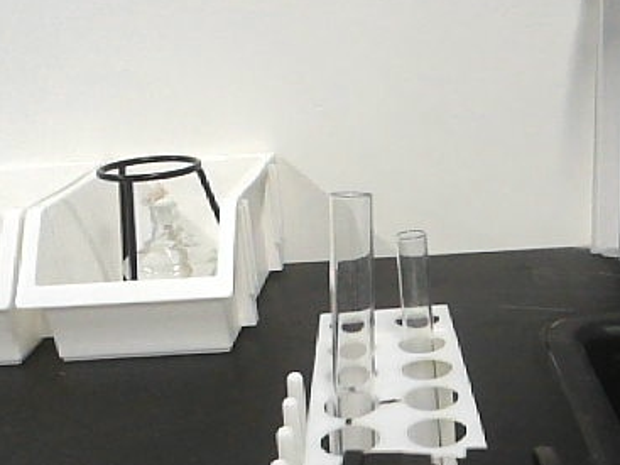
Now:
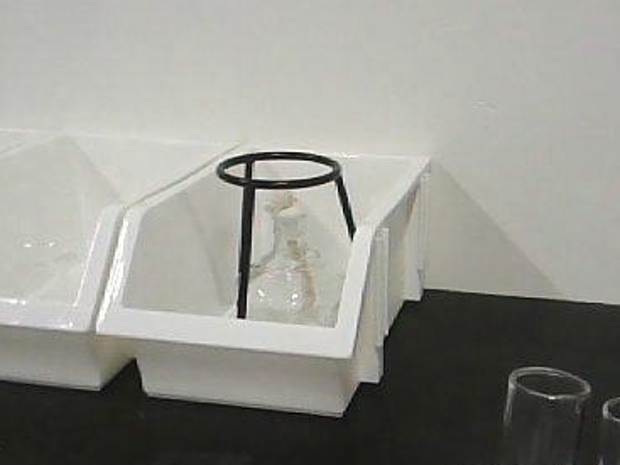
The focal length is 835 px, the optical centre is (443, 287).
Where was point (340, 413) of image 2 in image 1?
[228, 348]
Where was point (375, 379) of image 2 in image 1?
[253, 323]
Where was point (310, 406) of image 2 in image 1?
[202, 346]
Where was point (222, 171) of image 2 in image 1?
[101, 173]
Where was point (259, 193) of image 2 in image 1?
[135, 186]
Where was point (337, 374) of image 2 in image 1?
[222, 314]
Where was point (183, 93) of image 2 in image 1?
[51, 123]
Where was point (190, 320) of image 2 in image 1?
[95, 287]
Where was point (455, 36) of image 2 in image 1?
[280, 52]
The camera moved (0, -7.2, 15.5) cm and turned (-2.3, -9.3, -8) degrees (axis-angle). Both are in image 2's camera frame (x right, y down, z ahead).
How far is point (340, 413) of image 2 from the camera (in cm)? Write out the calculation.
Same point in image 1: (228, 348)
Lens distortion: small
With the camera's turn undone = (228, 348) rotated by (2.3, 9.3, 8) degrees = (364, 293)
Disparity in y = 293 - 413 = -120 px
Pixels from centre = 293 - 287 = 6 px
Depth = (focal length * move down - pixels from centre * move ahead) / disparity = (835 * (-7.2) - 6 * 15.5) / (-120) = (-6012 - 93) / (-120) = -6105 / (-120) = 50.9 cm
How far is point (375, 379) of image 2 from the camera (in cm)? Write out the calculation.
Same point in image 1: (253, 323)
Lens distortion: small
With the camera's turn undone = (253, 323) rotated by (2.3, 9.3, 8) degrees = (391, 272)
Disparity in y = 272 - 379 = -107 px
Pixels from centre = 272 - 287 = -15 px
Depth = (focal length * move down - pixels from centre * move ahead) / disparity = (835 * (-7.2) - (-15) * 15.5) / (-107) = (-6012 - (-232.5)) / (-107) = -5779.5 / (-107) = 54.0 cm
